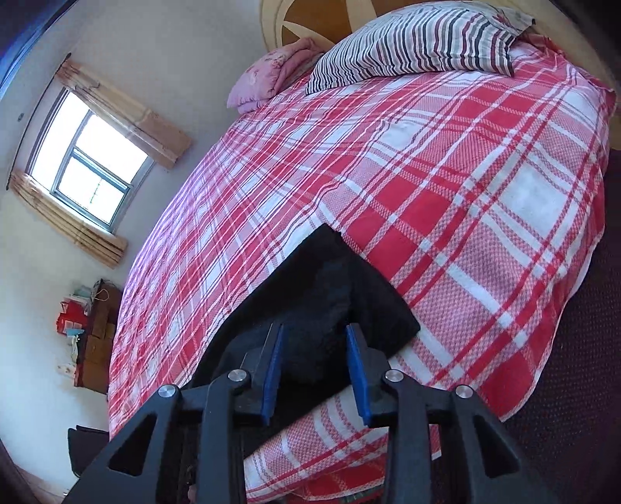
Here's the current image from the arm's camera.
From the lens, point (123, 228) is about 180.5 cm away.
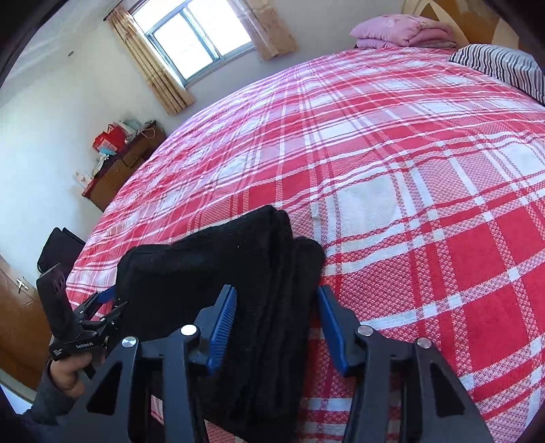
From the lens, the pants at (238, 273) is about 12.3 cm away.
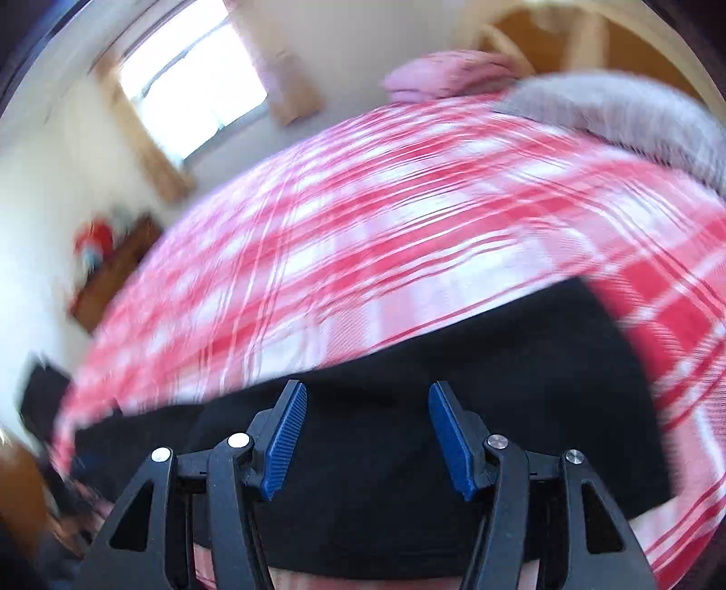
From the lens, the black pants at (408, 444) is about 11.3 cm away.
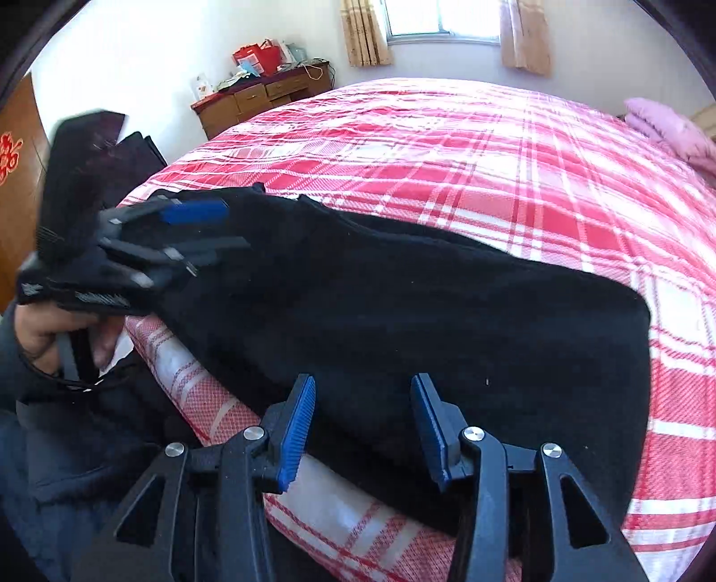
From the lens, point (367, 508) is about 9.0 cm away.
